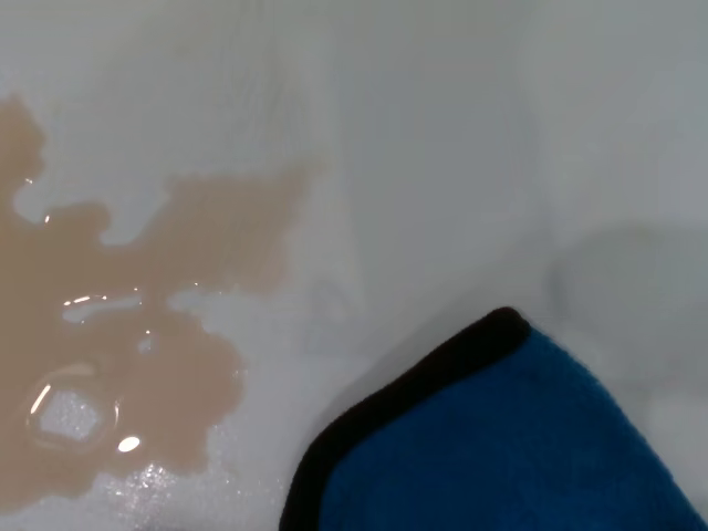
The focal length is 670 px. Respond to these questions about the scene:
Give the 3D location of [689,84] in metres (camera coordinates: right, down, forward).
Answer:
(0.098, -0.055, 0.202)

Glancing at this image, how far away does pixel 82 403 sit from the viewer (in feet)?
0.60

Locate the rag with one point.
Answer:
(498, 443)

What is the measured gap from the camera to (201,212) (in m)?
0.19

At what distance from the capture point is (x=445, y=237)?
7.57 inches

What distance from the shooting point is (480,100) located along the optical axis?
0.20m

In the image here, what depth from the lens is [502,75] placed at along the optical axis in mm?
199

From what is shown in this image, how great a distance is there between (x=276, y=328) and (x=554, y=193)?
89 mm

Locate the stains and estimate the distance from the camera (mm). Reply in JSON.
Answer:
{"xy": [122, 354], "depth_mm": 186}

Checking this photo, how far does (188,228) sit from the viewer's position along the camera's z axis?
0.623ft

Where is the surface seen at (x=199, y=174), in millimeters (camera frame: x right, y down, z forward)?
(-46, -27, 192)

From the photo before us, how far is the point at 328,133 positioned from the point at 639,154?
92 mm

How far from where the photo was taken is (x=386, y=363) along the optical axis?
0.19m

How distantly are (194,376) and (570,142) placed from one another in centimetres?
12.7

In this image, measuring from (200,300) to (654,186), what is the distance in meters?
0.14

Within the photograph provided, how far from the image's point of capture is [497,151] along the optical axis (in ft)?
0.64
